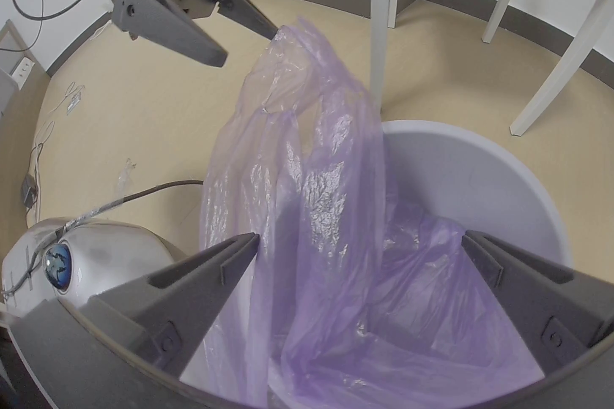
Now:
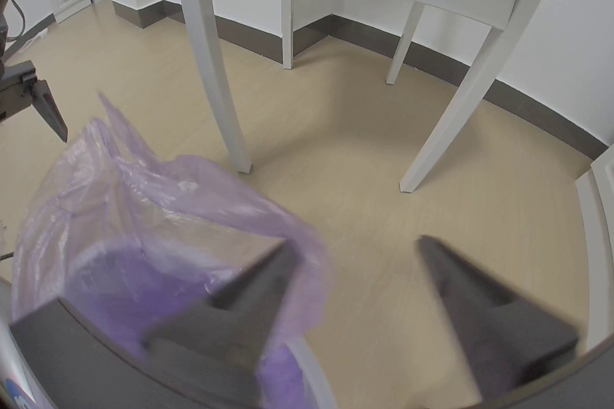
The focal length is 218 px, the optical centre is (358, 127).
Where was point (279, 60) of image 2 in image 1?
[384, 19]
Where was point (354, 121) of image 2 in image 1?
[463, 73]
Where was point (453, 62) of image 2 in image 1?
[544, 24]
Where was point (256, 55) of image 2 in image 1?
[358, 16]
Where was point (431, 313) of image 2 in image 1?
hidden
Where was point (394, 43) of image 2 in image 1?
[491, 6]
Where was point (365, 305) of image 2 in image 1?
hidden
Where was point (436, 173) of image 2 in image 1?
[538, 122]
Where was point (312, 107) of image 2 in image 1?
[423, 60]
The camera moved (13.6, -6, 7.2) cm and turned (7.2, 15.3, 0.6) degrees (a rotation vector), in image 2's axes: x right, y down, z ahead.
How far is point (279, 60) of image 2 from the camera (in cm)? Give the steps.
In image 1: (384, 19)
Lens distortion: too large to triangulate
Estimated depth ≈ 65.6 cm
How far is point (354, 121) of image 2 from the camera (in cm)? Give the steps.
In image 1: (463, 73)
Lens distortion: too large to triangulate
Estimated depth ≈ 55.3 cm
